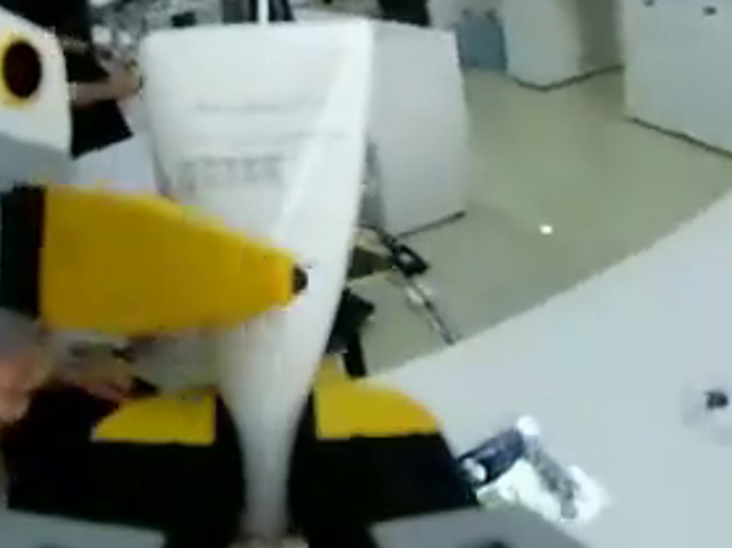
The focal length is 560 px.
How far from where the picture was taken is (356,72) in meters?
0.115

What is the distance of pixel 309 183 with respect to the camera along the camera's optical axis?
0.365ft

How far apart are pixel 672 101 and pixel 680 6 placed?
495mm

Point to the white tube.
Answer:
(267, 222)

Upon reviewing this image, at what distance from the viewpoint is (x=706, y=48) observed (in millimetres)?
2073

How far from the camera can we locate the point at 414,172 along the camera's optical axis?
6.641 feet

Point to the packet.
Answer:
[530,472]

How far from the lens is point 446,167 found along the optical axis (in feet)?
6.761

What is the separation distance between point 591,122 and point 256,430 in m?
3.128

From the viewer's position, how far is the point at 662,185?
84.97 inches

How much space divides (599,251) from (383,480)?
1.980 m

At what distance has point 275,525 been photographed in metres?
0.107

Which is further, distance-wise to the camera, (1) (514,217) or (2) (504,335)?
(1) (514,217)

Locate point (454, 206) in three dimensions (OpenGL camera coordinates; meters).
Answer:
(0.352, 0.256, -2.169)

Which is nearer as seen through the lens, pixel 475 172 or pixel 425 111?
pixel 425 111

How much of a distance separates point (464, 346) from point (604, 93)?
3.231 m

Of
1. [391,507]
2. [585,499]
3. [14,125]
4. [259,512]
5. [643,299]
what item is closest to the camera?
[391,507]

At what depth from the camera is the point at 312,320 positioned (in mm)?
110

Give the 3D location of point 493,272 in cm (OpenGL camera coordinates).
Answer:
(44.1, -0.9, -188.6)
